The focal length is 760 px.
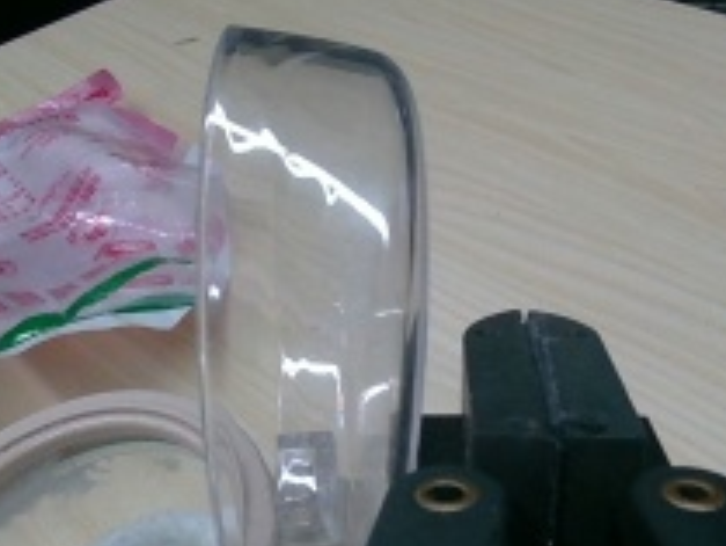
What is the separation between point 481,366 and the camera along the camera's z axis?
0.098 m

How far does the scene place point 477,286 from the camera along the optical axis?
0.315 m

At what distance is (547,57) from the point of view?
0.448 m

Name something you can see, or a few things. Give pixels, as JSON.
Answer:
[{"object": "lid", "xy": [314, 259]}]

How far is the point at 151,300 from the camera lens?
28.9 cm

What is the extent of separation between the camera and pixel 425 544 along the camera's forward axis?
65 mm

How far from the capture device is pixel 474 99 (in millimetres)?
424

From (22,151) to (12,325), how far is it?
0.119m

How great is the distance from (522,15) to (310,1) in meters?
0.151

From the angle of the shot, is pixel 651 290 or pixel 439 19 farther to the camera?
pixel 439 19

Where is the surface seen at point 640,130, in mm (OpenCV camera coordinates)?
(144, -74, 382)

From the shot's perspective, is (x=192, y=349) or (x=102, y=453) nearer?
(x=102, y=453)

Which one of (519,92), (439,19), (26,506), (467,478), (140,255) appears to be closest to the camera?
(467,478)

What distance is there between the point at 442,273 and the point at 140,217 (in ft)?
0.411

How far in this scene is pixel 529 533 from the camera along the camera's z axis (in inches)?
3.09

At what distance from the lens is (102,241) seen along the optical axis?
12.54 inches

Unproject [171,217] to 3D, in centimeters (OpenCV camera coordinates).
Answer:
(-7.6, -2.2, 31.9)

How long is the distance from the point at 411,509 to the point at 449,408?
0.204m
